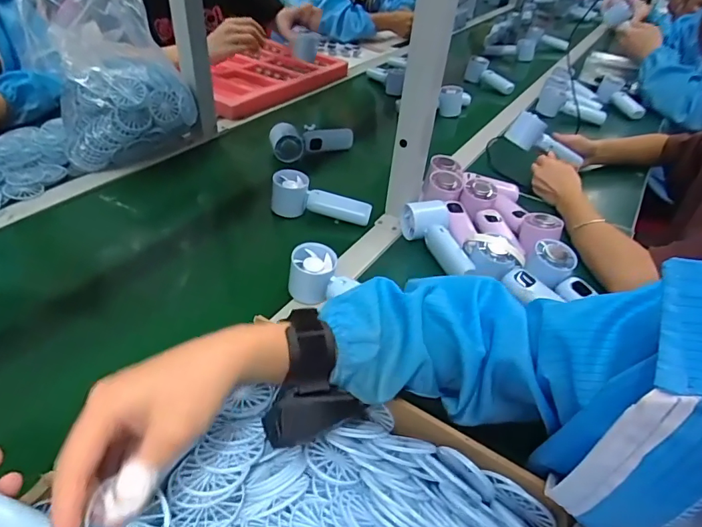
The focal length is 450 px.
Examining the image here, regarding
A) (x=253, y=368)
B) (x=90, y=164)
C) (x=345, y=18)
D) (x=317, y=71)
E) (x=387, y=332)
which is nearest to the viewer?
(x=253, y=368)

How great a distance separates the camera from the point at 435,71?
916 millimetres

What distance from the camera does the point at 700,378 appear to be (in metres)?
0.192

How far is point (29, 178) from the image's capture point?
0.707 metres

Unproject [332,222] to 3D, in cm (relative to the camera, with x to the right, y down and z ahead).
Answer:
(-2.9, -6.4, 70.6)

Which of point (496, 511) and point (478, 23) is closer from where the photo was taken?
point (496, 511)

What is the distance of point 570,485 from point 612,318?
0.400ft

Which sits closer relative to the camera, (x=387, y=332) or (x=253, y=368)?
(x=253, y=368)

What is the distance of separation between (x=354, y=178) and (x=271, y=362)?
1.061 metres

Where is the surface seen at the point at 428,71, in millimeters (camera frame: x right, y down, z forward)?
(155, -386, 907)

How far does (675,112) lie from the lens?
3.738ft

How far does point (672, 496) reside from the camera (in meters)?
0.193

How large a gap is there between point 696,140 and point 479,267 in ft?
1.893

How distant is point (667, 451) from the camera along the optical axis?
0.190 meters

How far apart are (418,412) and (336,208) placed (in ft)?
1.305

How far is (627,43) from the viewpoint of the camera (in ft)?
4.334

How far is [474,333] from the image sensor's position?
36.2cm

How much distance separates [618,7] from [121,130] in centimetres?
134.0

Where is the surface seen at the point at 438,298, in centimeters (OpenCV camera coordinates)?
(7.1, 2.9, 36.7)

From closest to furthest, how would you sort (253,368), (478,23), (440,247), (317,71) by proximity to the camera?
1. (253,368)
2. (440,247)
3. (317,71)
4. (478,23)

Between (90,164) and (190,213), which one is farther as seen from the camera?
(190,213)

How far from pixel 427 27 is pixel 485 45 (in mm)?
899

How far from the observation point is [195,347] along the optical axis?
0.970ft
